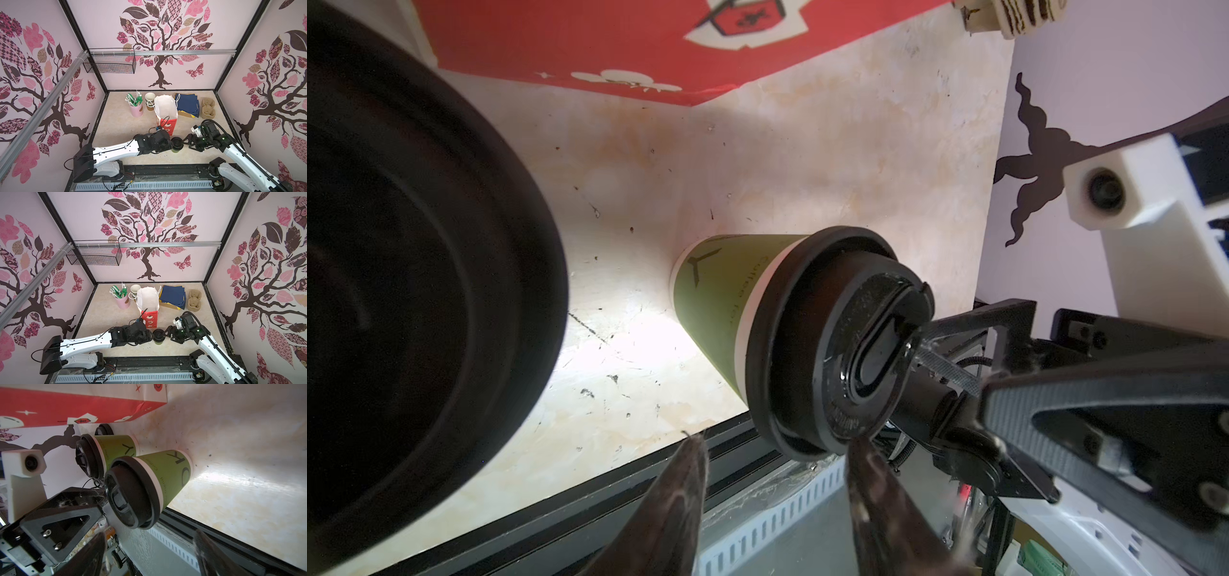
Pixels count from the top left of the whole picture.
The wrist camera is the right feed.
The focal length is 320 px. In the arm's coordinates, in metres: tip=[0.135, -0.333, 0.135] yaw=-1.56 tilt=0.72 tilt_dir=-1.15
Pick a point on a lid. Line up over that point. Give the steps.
Lid: pixel (831, 349)
Spot straight below the gripper: (634, 330)
Error right in the image ≈ 0.025 m
Error up in the image ≈ 0.026 m (as if seen from straight overhead; perspective puts the point's pixel below the landing spot)
Image right, in the arm's axes = (cos(yaw), sin(yaw)) = (cos(-1.56), sin(-1.56)) = (0.011, -1.000)
Image up, in the arm's axes = (-sin(yaw), cos(yaw)) = (1.000, 0.011)
Move = error right × image right + error up × image up = 0.025 × (0.011, -1.000) + 0.026 × (1.000, 0.011) = (0.026, -0.025) m
Target = tip + move = (0.135, -0.333) + (0.026, -0.025) = (0.161, -0.358) m
Distance to move = √(0.026² + (-0.025)²) = 0.036 m
Lined up before moving (within 0.02 m)? 0.036 ≥ 0.02, so no
